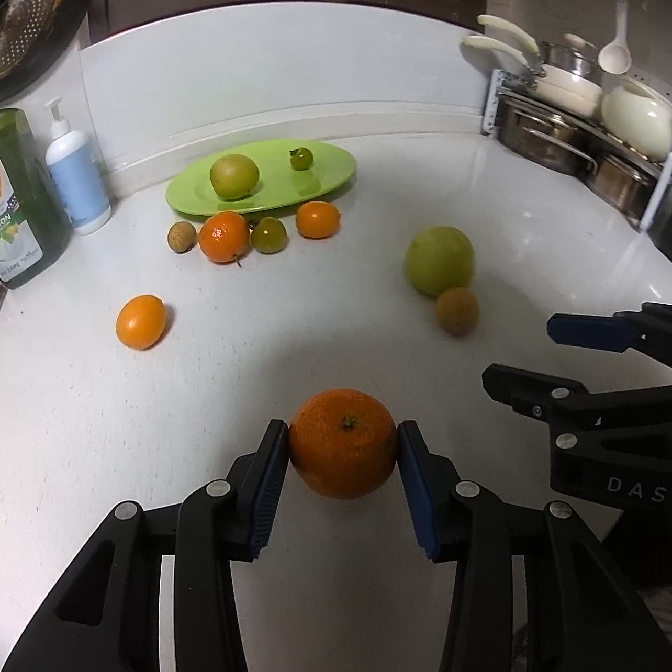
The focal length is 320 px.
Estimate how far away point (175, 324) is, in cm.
20.3
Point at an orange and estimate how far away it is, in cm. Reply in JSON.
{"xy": [341, 434], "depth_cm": 10.3}
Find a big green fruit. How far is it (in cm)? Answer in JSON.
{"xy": [440, 255], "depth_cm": 19.3}
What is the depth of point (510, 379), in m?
0.128
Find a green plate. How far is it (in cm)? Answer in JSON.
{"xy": [190, 193], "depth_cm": 30.4}
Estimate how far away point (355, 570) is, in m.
0.118
